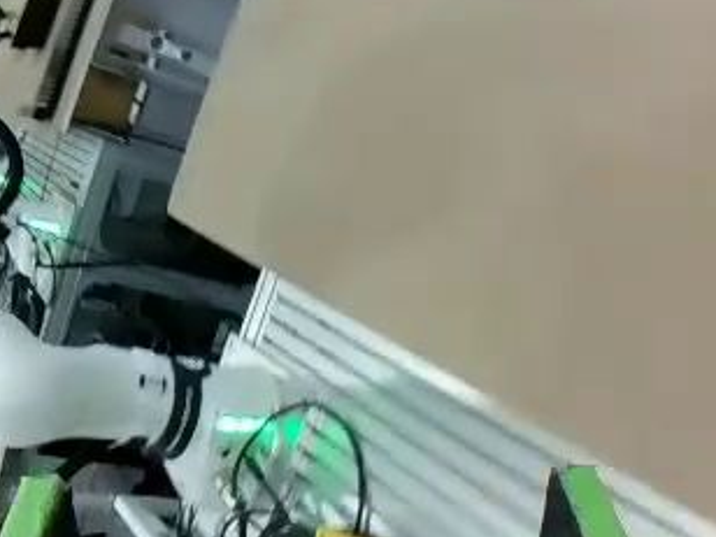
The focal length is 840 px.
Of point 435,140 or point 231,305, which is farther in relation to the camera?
point 231,305

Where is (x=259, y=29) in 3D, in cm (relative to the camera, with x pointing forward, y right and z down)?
(106.1, -12.6, -31.3)

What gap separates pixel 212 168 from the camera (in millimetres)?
1062

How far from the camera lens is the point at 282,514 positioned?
3.150ft

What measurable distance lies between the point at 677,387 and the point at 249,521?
0.640 metres

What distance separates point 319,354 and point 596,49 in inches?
21.56

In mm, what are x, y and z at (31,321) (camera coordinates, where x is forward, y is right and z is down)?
(2064, -844, 141)

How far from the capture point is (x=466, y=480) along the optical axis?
2.588 feet

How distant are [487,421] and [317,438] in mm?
261

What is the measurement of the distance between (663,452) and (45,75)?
1820 millimetres

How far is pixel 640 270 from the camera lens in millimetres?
534

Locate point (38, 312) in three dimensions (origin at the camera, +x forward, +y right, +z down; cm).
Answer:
(202.9, -81.0, 11.4)

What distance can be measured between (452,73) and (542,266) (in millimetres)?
222

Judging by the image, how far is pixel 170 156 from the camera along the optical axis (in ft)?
7.014

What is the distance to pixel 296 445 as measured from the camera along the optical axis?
3.283 feet

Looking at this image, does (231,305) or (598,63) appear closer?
(598,63)

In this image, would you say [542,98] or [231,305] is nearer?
[542,98]

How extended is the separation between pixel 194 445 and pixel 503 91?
567mm

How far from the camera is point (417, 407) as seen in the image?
0.868 metres

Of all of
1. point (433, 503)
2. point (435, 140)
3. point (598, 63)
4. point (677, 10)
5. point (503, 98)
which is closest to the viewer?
point (677, 10)

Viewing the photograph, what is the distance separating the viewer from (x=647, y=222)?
0.537 meters

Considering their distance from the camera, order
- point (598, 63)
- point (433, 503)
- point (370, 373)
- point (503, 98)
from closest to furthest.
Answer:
point (598, 63)
point (503, 98)
point (433, 503)
point (370, 373)

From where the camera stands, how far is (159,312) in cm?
260.4
